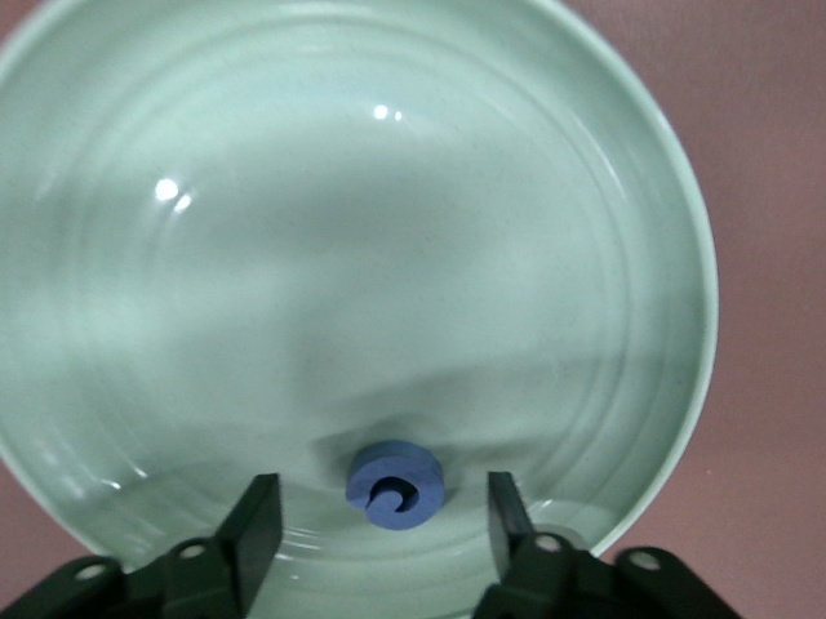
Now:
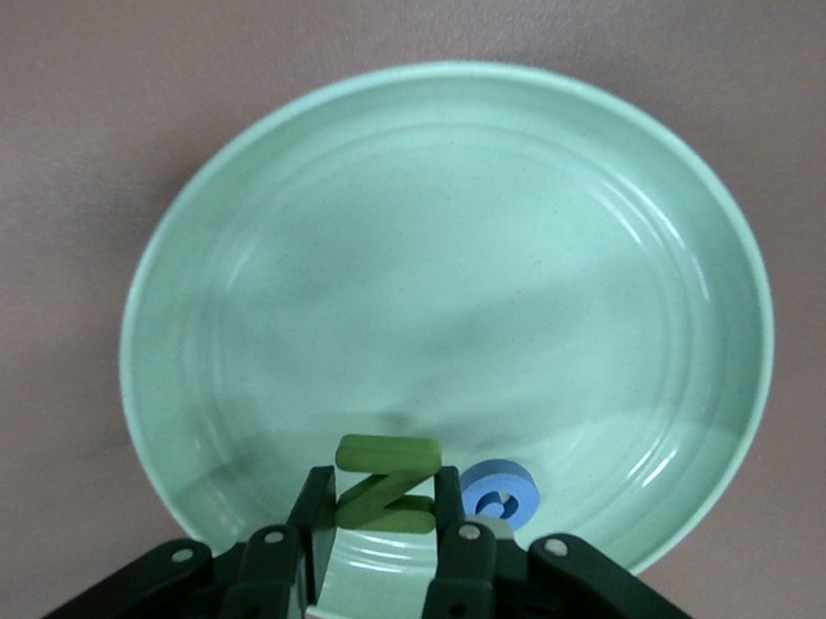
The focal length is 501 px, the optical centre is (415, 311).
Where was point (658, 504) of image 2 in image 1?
[578, 515]
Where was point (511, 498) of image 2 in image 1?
[412, 488]
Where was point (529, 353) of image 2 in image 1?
[439, 319]
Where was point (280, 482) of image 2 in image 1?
[149, 442]
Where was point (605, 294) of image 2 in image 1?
[531, 255]
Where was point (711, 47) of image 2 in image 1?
out of view
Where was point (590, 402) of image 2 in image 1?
[509, 386]
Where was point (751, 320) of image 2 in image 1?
[693, 294]
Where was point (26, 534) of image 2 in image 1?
out of view
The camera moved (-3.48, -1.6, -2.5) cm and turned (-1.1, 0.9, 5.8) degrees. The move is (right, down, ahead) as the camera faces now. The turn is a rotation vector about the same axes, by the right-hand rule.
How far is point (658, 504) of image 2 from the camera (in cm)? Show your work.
In image 1: (578, 515)
Lens distortion: small
Corrected for the turn = (578, 515) rotated by (1.1, -0.9, -5.8) degrees = (587, 486)
Disparity in x = 587 - 658 = -71 px
Pixels from centre = 587 - 415 = 172 px
Depth = (focal length × move right - pixels from centre × move ahead) / disparity = (501 × (-3.48) - 172 × (-2.5)) / (-71) = (-1743.48 - (-430)) / (-71) = -1313.48 / (-71) = 18.5 cm
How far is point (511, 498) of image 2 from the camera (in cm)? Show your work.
In image 1: (412, 488)
Lens distortion: small
Corrected for the turn = (412, 488) rotated by (1.1, -0.9, -5.8) degrees = (421, 477)
Disparity in x = 421 - 511 = -90 px
Pixels from centre = 421 - 415 = 6 px
Depth = (focal length × move right - pixels from centre × move ahead) / disparity = (501 × (-3.48) - 6 × (-2.5)) / (-90) = (-1743.48 - (-15)) / (-90) = -1728.48 / (-90) = 19.2 cm
